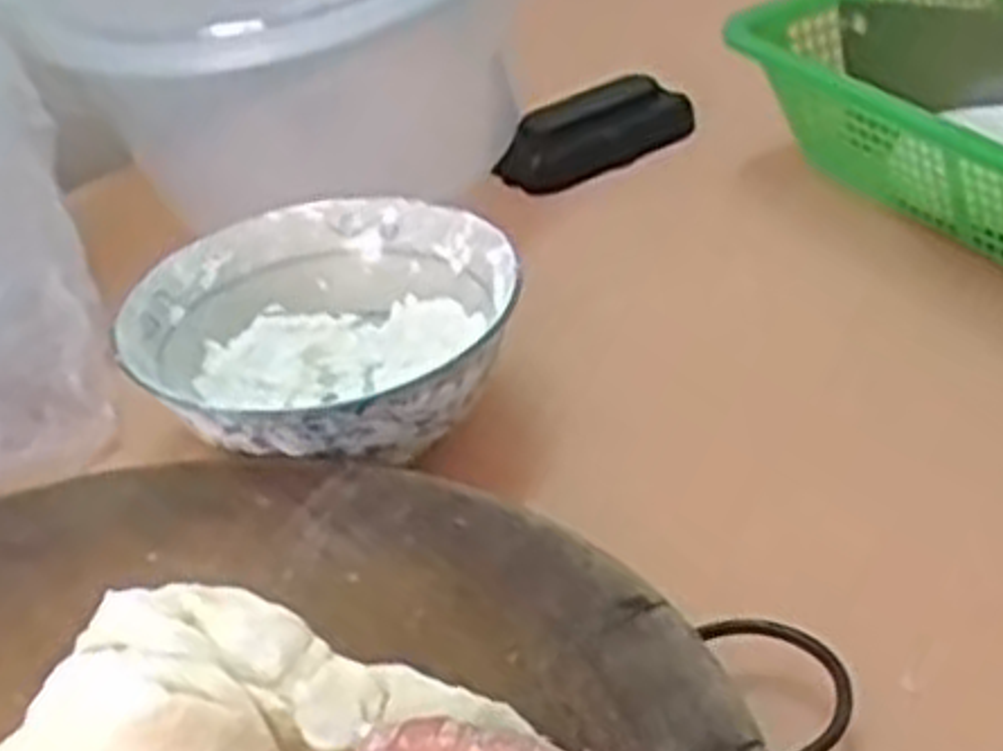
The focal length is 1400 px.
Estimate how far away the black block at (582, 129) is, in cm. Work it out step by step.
Opposite edges: (493, 174), (689, 98)
Real span ≈ 11.0 cm
Apparent span = √((689 − 493)² + (174 − 98)²) = 210 px
Distance = focal length × real span ÷ apparent span = 1400 × 11.0 ÷ 210 = 73.3 cm
